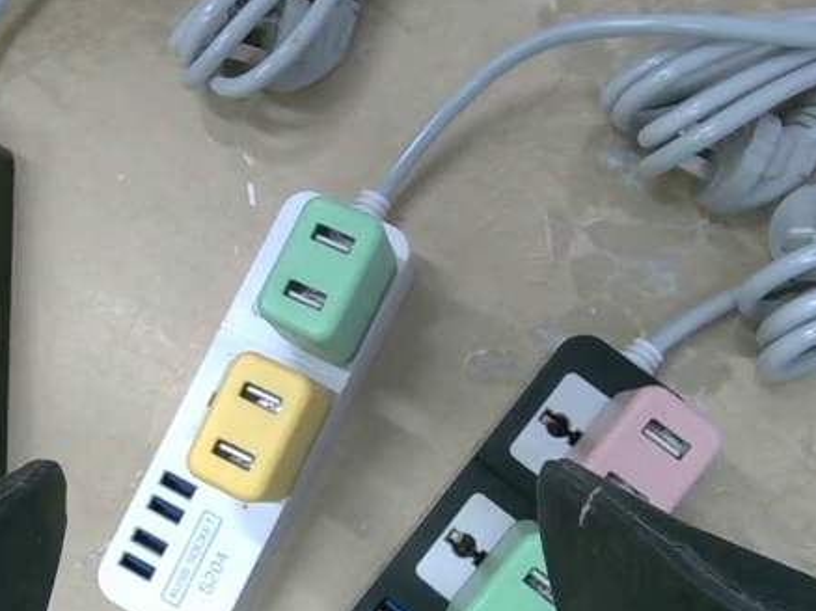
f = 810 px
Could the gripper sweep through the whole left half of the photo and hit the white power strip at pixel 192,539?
Yes
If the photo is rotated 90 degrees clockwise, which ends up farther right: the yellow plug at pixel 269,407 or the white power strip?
The yellow plug
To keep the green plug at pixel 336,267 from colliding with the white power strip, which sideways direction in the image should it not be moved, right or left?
Left
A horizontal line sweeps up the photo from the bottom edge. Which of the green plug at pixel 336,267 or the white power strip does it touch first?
The white power strip
